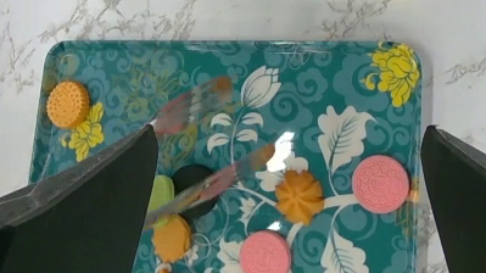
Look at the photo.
Query: Is a small rightward camera yaw a good way to centre the orange cookie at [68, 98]?
Result: No.
Query: A person stands in front of the camera, facing it. Which of their hands, right or left, is farther from the orange cookie?
Result: Left.
